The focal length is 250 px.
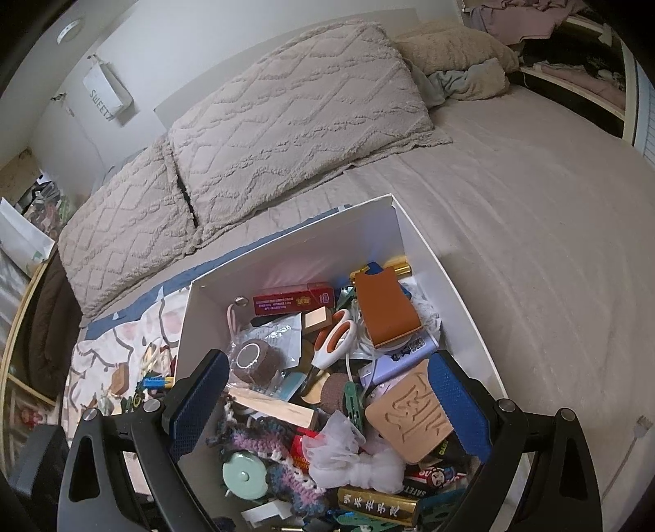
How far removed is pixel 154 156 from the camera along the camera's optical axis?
1.767ft

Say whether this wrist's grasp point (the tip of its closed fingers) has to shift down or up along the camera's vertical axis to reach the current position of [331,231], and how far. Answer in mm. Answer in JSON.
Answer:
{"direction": "up", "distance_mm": 90}

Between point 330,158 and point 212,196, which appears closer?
point 330,158

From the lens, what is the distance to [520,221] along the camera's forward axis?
0.949 feet

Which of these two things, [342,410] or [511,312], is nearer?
[342,410]

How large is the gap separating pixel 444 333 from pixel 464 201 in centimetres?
24.6

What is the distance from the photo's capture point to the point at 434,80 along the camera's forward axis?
0.530m

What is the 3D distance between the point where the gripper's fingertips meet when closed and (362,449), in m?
0.101

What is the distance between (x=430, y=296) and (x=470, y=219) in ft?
0.570

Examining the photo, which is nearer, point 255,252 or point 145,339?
point 255,252

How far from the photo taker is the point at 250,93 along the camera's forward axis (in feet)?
1.533

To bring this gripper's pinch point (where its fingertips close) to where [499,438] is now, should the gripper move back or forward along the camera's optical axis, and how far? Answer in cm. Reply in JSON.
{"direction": "back", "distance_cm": 7.9}

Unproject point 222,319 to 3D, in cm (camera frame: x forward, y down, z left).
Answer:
(31.4, 5.1, 14.4)

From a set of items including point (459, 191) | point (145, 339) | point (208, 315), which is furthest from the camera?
point (145, 339)

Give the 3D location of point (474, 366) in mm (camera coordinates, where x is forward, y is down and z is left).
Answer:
(154, 62, -105)

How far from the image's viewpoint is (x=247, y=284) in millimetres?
304

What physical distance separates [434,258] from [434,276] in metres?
0.026

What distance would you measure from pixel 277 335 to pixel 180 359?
0.107 m

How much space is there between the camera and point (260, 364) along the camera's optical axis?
21.7 centimetres

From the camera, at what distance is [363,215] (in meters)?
0.257

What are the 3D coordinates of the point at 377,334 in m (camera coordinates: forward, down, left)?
(0.198, 0.043, -0.038)

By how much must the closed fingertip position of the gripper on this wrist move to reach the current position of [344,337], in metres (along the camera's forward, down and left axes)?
(0.088, 0.013, -0.012)

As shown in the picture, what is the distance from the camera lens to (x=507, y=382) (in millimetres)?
196

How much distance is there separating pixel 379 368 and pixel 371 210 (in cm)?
15.7

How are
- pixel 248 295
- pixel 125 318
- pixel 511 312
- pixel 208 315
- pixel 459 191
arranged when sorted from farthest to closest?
pixel 125 318 > pixel 459 191 > pixel 248 295 > pixel 208 315 > pixel 511 312

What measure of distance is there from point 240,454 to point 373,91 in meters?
0.673

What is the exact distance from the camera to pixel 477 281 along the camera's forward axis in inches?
10.76
